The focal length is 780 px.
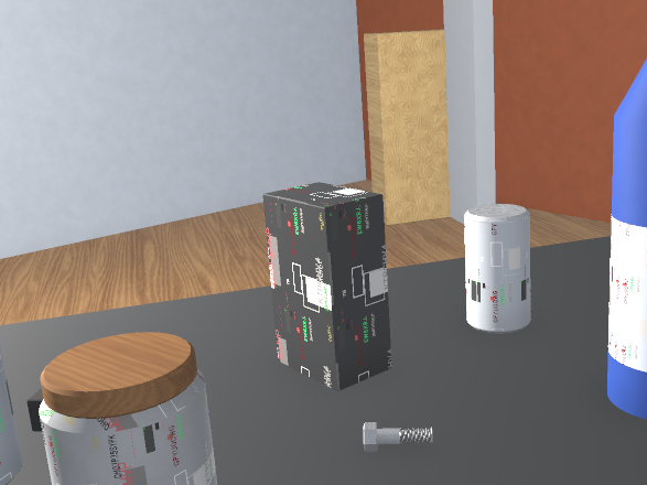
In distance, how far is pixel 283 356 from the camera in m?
0.746

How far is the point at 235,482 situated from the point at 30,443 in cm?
19.0

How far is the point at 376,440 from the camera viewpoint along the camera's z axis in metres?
0.577

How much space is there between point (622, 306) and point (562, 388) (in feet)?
0.336

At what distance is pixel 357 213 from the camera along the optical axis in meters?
0.662

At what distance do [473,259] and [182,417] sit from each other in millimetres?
427

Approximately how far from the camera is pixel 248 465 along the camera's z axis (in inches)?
22.91

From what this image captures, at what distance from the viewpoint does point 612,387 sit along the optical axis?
0.620 meters

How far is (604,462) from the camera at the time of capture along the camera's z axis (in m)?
0.543

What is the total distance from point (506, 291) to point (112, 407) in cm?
46.6

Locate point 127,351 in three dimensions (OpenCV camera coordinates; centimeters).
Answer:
(-10.8, 6.0, 44.1)

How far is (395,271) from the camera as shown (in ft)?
3.274

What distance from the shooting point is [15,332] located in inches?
35.10

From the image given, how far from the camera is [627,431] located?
1.900 ft

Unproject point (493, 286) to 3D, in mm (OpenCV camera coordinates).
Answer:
(169, 43, 761)

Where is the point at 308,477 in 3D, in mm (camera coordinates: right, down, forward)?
(-11, 168, 559)
